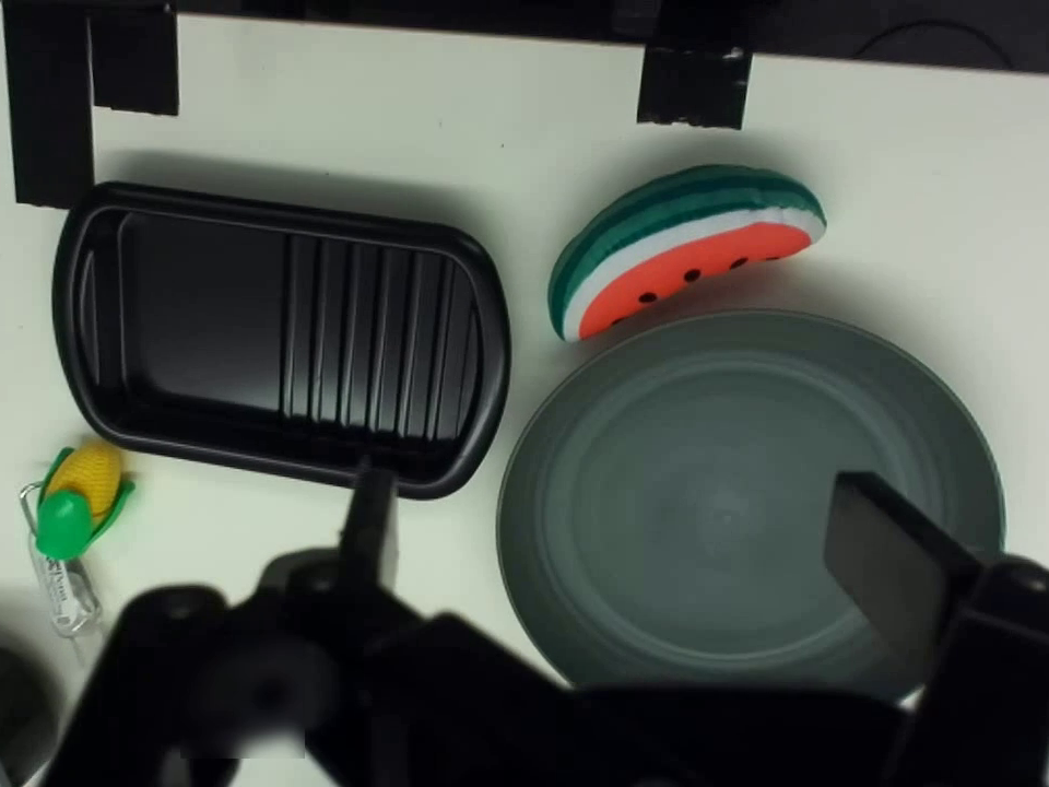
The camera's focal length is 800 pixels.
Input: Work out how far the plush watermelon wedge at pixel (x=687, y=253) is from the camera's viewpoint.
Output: 36.2 centimetres
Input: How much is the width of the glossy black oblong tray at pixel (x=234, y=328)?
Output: 15.2 centimetres
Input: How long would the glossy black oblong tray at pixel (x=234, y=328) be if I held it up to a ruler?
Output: 25.8 centimetres
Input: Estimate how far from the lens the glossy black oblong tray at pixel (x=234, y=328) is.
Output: 46.2 centimetres
